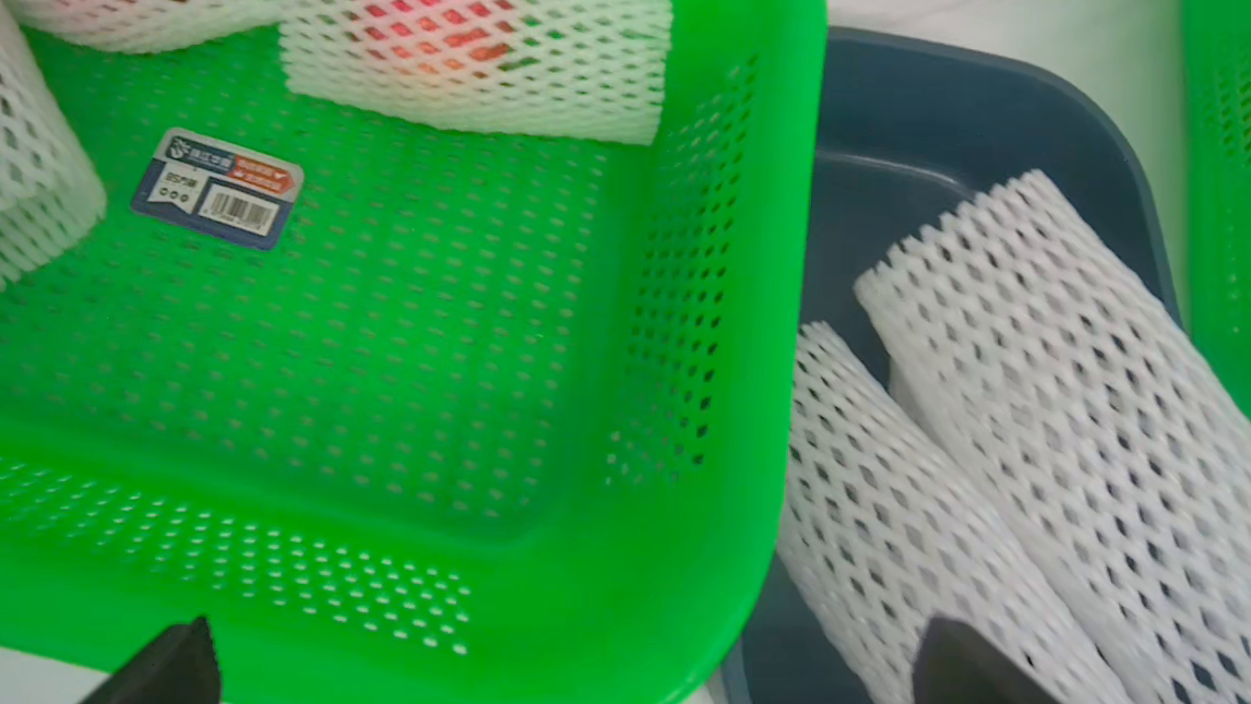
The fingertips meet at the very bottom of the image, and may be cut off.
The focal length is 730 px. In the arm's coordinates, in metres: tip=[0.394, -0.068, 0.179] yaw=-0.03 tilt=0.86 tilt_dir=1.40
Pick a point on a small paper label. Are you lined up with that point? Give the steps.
Small paper label: pixel (224, 201)
Where the gripper would land if lowered vertically: (507, 616)
Offset right in the picture ≈ -0.104 m
Offset up in the picture ≈ 0.130 m
Picture right, in the arm's axes = (cos(yaw), sin(yaw)) = (cos(-0.03), sin(-0.03)) = (1.000, -0.030)
Picture up, in the arm's axes = (-sin(yaw), cos(yaw)) = (0.030, 1.000)
Move = offset right * picture right + offset up * picture up = -0.104 * (1.000, -0.030) + 0.130 * (0.030, 1.000) = (-0.100, 0.133) m
Target = tip + move = (0.394, -0.068) + (-0.100, 0.133) = (0.294, 0.065) m
Distance to move = sqrt((-0.100)^2 + 0.133^2) = 0.166 m
Lined up (within 0.02 m)? 0.166 >= 0.02, so no
